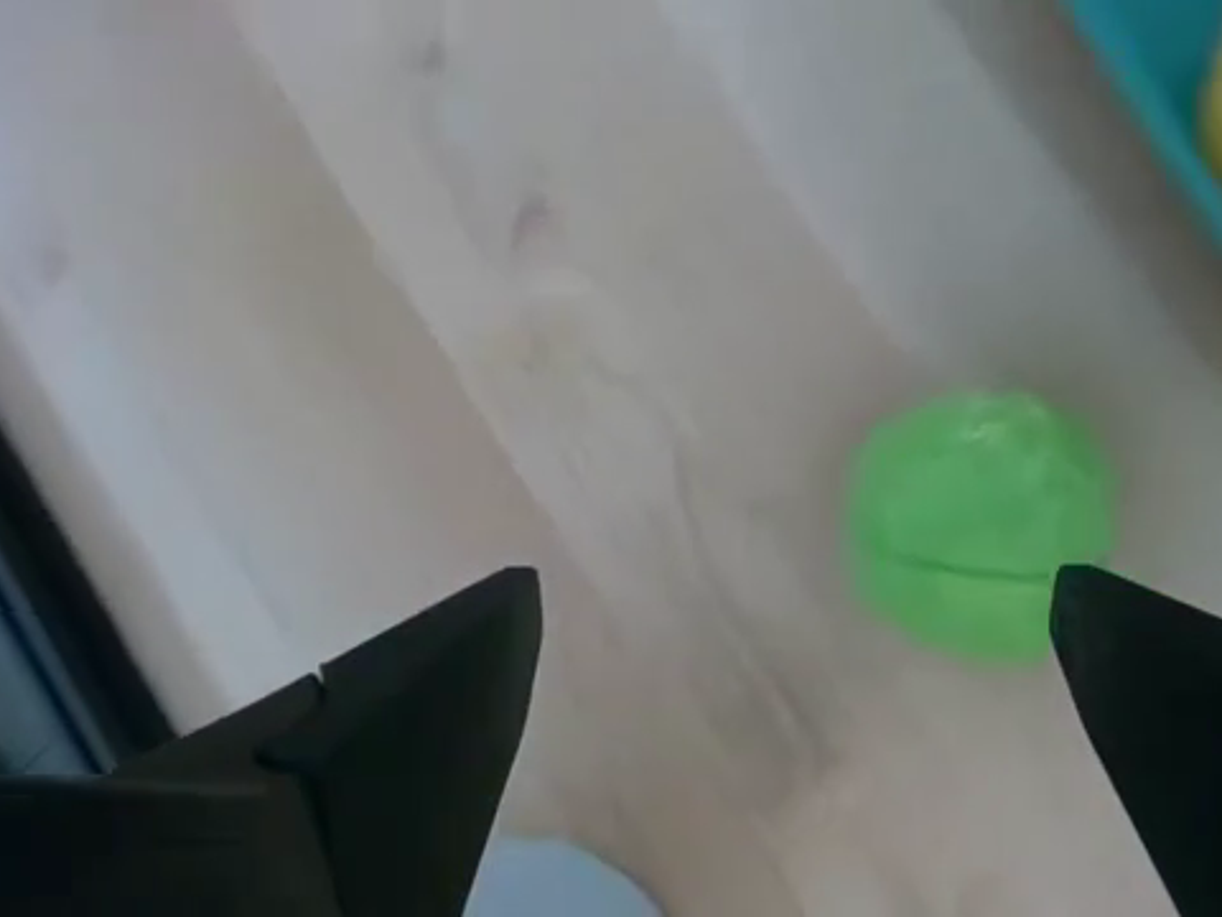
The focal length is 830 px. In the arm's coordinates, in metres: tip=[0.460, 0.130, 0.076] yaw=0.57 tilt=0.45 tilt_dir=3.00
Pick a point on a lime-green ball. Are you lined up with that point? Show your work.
Lime-green ball: at (978, 520)
Where the gripper would land: (865, 561)
Error right in the image ≈ 0.019 m
Error up in the image ≈ 0.008 m
Image right, in the arm's axes = (cos(yaw), sin(yaw)) = (cos(0.57), sin(0.57)) = (0.842, 0.540)
Image up, in the arm's axes = (-sin(yaw), cos(yaw)) = (-0.540, 0.842)
Move = error right × image right + error up × image up = 0.019 × (0.842, 0.540) + 0.008 × (-0.540, 0.842) = (0.012, 0.017) m
Target = tip + move = (0.460, 0.130) + (0.012, 0.017) = (0.472, 0.147) m
Distance to move = √(0.012² + 0.017²) = 0.021 m
Lined up (within 0.02 m)? 0.021 ≥ 0.02, so no
